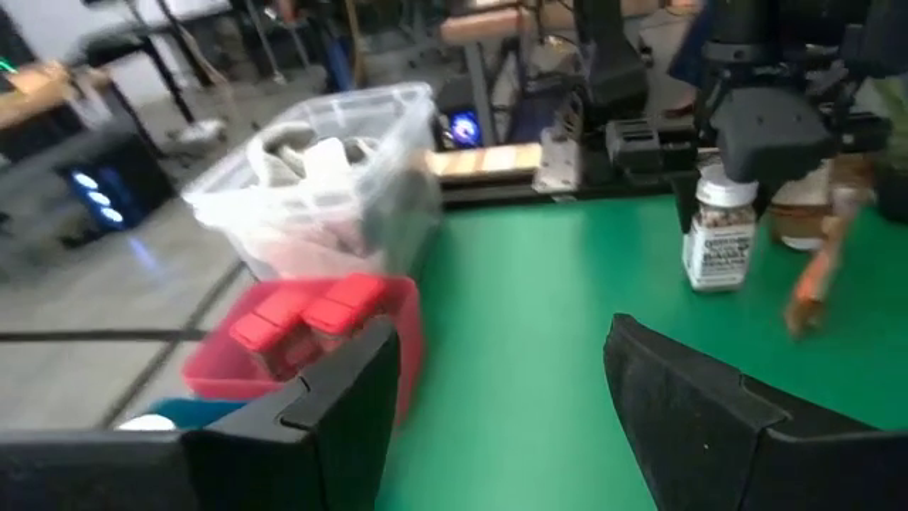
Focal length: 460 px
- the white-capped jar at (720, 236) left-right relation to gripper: right
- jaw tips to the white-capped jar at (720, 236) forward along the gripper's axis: 0.251 meters
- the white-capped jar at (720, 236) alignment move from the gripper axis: right 0.196 meters, then down 0.051 meters
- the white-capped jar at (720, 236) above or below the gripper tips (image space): above
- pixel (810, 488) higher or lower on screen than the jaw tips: lower
